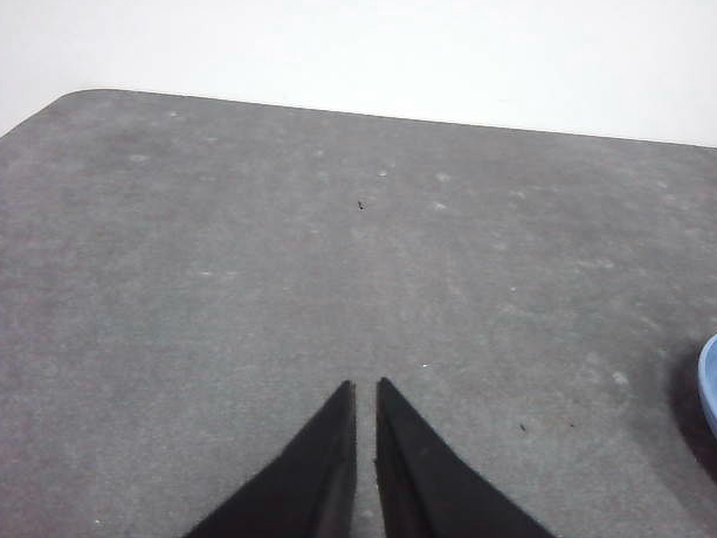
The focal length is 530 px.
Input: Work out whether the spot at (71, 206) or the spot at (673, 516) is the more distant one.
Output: It would be the spot at (71, 206).
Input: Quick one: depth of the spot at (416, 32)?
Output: Estimated at 663 millimeters.
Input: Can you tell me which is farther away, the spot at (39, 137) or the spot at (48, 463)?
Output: The spot at (39, 137) lies farther out.
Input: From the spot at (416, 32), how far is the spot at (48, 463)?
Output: About 610 millimeters.
